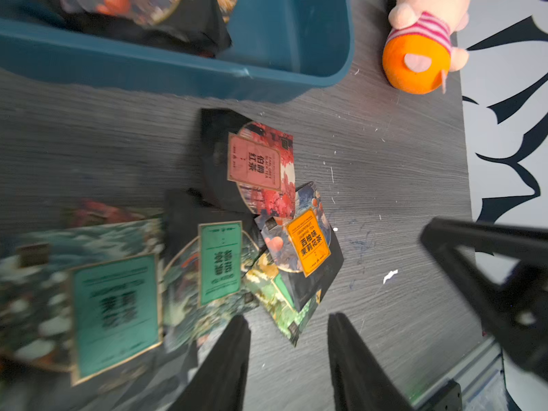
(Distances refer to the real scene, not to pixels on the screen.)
the spot at column 516, row 72–the spot at column 28, row 287 distance:
74 centimeters.
viewer distance to the spot at column 141, row 25:
13 centimeters.
the spot at column 516, row 72 depth estimate:
44 centimeters.
the spot at column 266, row 398 depth value:
20 centimeters.
nearer of the spot at column 275, row 154 and the spot at column 28, row 287:
The spot at column 28, row 287.
distance from camera to the spot at column 110, row 306:
12 centimeters.
distance from the spot at column 145, row 62 to the spot at column 141, row 25:
4 centimeters.
